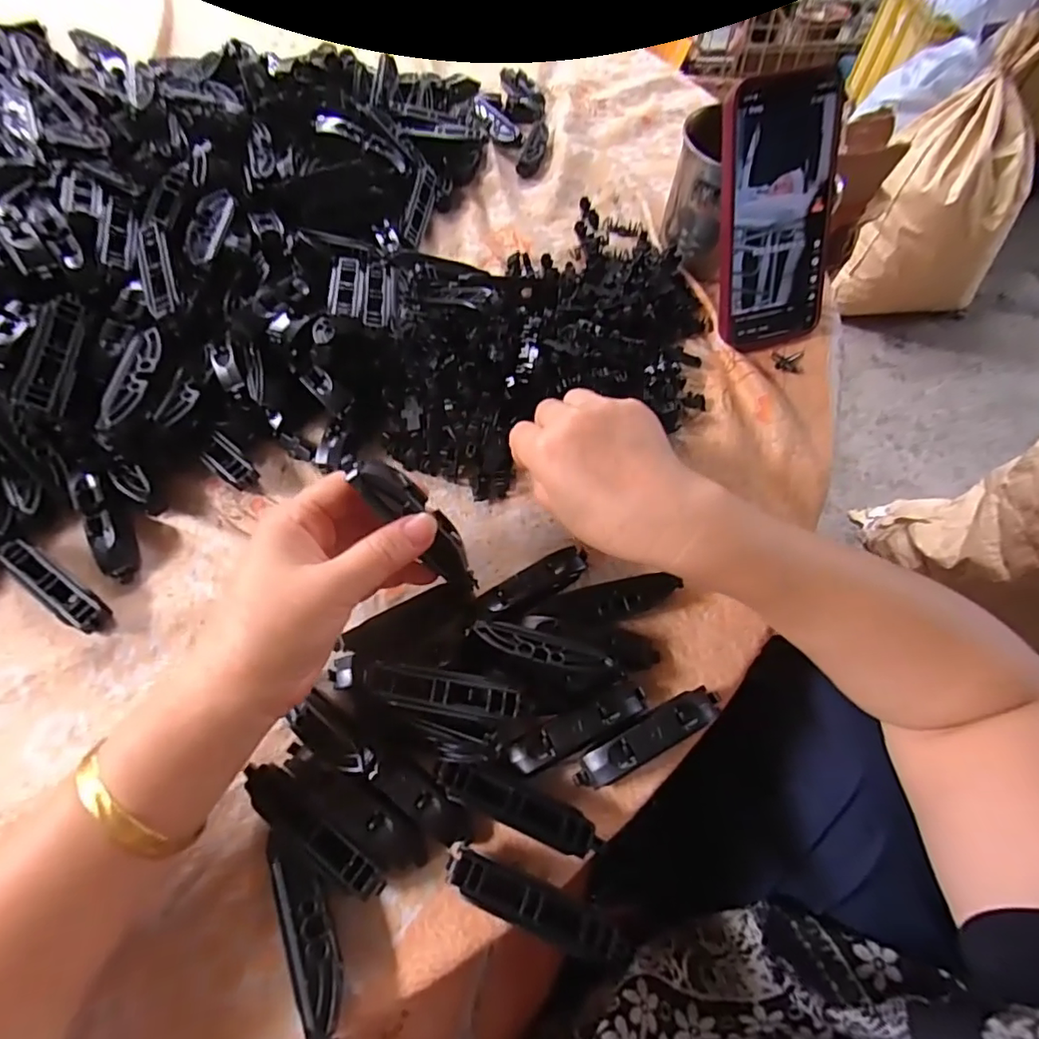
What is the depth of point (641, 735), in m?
0.264
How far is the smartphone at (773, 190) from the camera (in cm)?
36.7
